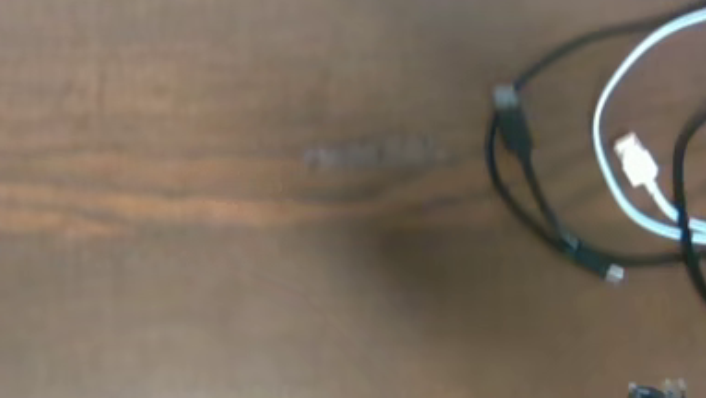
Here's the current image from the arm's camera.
pixel x=660, y=118 depth estimate: 0.379 m
lens-to-pixel x=465, y=389 distance: 0.310 m
depth reading for pixel x=480, y=297: 0.329 m
estimated depth of pixel x=441, y=336: 0.320 m
lens-to-pixel x=419, y=351 distance: 0.316 m
